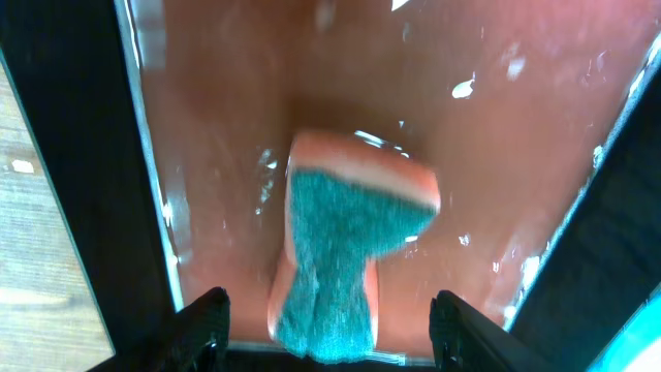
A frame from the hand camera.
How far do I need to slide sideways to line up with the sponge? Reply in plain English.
Probably 0.4 inches to the right.
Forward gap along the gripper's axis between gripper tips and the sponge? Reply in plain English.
About 1.0 inches.
